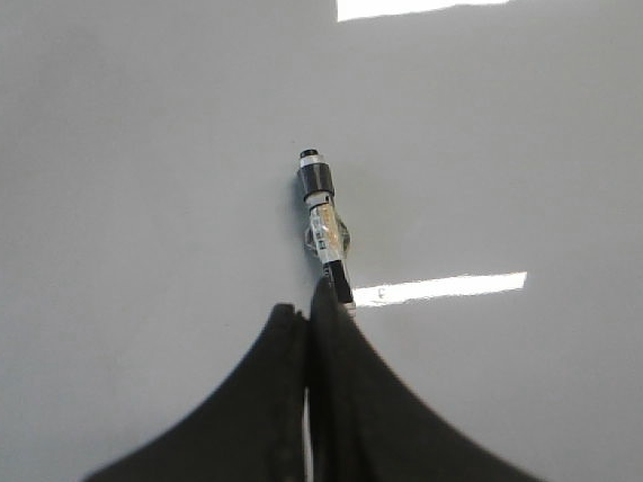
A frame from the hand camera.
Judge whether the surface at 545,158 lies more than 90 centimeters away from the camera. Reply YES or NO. NO.
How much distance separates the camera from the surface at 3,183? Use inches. 15.4 inches.
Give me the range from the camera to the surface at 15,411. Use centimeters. 36.2 centimeters.
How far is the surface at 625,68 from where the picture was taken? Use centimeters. 41.2 centimeters.
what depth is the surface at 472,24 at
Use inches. 16.4 inches.
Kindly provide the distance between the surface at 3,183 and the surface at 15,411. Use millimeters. 156 millimeters.
